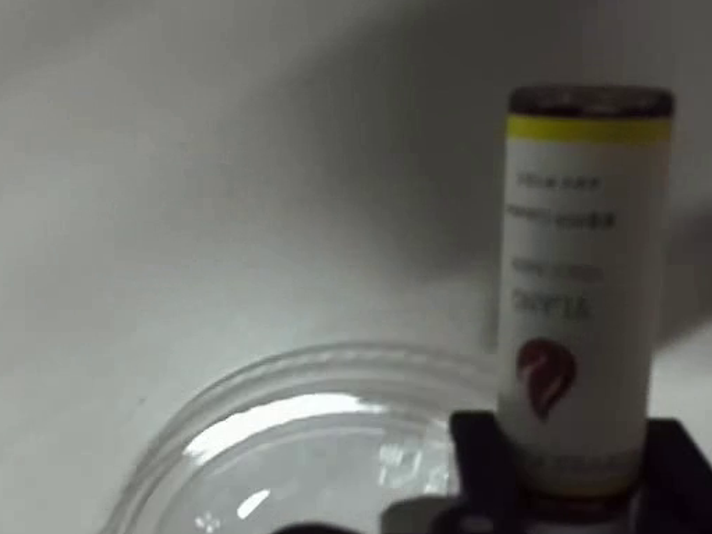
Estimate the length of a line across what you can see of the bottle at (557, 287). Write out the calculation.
Actual size ≈ 2.3 cm
Edges: (499, 284), (657, 293)
Size in pixels = sqrt((657 - 499)^2 + (293 - 284)^2) = 158 px
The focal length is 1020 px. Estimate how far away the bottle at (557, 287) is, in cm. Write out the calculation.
Depth = focal length * actual size / size in pixels = 1020 * 2.3 / 158 = 14.8 cm
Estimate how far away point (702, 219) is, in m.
0.200
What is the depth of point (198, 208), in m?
0.204
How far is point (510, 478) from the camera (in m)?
0.146
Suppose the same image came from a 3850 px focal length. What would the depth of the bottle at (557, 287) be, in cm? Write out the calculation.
Depth = focal length * actual size / size in pixels = 3850 * 2.3 / 158 = 56.0 cm
